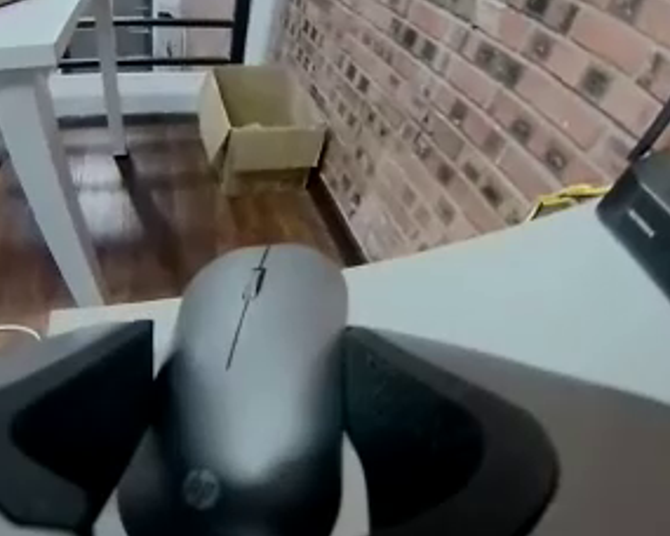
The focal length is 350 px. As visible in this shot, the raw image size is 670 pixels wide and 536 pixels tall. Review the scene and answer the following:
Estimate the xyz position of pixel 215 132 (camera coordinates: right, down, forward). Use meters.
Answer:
(-0.368, -0.412, 1.004)

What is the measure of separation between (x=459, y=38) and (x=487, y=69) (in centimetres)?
9.4

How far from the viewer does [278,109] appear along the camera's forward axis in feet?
4.266

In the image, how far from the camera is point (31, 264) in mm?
803

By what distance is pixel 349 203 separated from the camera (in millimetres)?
1100

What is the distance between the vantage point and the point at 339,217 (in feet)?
3.792

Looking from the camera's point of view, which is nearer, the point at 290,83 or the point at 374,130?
the point at 374,130

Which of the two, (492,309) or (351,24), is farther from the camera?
(351,24)

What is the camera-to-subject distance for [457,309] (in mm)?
175

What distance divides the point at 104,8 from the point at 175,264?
2.608 feet

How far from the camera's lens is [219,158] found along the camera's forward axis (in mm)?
1053

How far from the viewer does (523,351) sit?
17.2cm

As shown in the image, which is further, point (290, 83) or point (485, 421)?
point (290, 83)

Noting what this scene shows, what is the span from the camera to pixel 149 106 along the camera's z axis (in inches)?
49.32

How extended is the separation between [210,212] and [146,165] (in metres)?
0.326

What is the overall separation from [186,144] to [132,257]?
552mm

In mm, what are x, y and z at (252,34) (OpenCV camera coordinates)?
(-285, -870, 1111)
